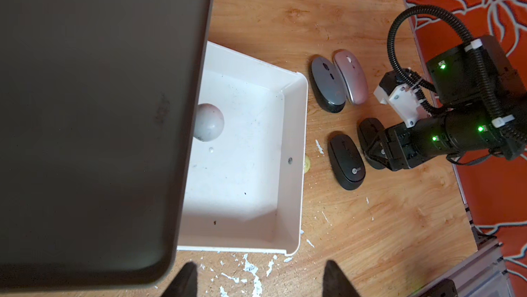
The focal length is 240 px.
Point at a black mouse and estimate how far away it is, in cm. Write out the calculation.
Position in the image: (346, 161)
Endpoints: (331, 165), (360, 155)
Apparent size = √((360 - 331)² + (165 - 155)²) = 31 px
True size ≈ 6.0 cm
Distance from the camera = focal length · true size / apparent size = 240 · 6.0 / 31 = 46.5 cm
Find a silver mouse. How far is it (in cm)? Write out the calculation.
Position in the image: (350, 81)
Endpoints: (341, 49), (363, 103)
Apparent size = √((363 - 341)² + (103 - 49)²) = 58 px
True size ≈ 11.5 cm
Distance from the camera = focal length · true size / apparent size = 240 · 11.5 / 58 = 47.6 cm
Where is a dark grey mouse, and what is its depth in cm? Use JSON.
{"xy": [326, 88], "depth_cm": 44.7}
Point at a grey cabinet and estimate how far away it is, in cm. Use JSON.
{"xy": [46, 100], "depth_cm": 12.7}
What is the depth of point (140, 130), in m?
0.142
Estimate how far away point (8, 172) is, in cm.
11.6
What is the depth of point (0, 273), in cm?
10.7
